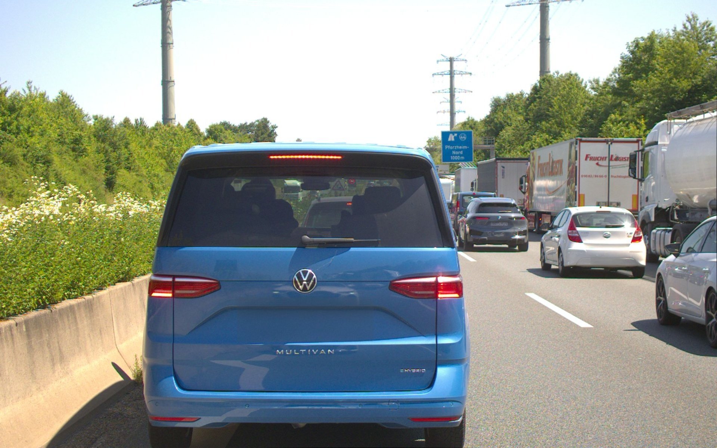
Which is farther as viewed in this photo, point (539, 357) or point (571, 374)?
point (539, 357)

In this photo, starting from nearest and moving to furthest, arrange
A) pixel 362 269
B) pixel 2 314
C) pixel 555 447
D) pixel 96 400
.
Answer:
1. pixel 362 269
2. pixel 2 314
3. pixel 555 447
4. pixel 96 400

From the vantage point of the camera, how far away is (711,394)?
10.4 m

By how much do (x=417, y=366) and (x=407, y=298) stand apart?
0.37 metres

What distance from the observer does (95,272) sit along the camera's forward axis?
9602mm

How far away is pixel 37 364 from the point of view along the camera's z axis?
7.94 m

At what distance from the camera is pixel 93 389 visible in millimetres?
9081

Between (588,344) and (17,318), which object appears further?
(588,344)

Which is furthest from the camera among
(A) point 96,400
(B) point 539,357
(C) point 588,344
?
(C) point 588,344

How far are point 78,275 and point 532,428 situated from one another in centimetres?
332

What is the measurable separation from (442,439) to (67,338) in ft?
9.52

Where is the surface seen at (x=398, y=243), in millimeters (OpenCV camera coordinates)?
(233, 133, 7033)

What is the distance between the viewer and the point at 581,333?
1534cm

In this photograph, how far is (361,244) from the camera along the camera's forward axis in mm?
7134

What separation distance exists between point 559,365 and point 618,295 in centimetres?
937

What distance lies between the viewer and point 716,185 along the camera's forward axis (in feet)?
92.8

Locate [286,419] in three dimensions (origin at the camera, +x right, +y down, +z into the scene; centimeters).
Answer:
(-38, 107, 691)

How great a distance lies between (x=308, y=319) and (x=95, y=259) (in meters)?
3.24

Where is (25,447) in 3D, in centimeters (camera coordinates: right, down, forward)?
(-185, 127, 717)

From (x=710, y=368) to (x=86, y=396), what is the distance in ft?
20.3

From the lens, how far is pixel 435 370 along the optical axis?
6.96 metres

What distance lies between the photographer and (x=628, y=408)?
31.9 feet

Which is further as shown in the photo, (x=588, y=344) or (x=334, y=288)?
(x=588, y=344)
